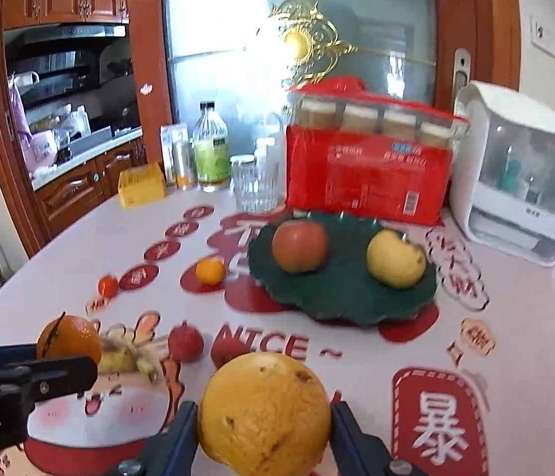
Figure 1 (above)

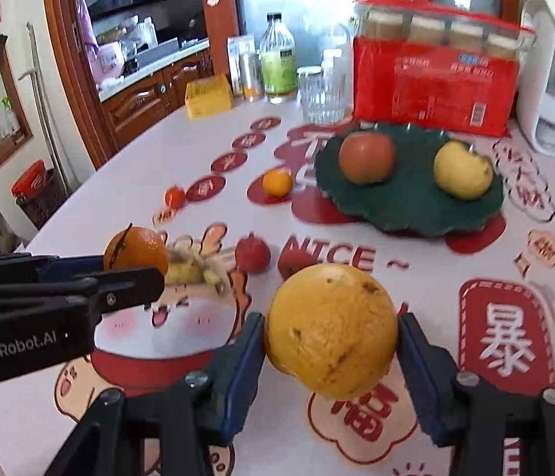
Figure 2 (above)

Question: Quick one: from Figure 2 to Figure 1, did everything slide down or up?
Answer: down

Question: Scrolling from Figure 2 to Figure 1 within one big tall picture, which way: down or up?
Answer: up

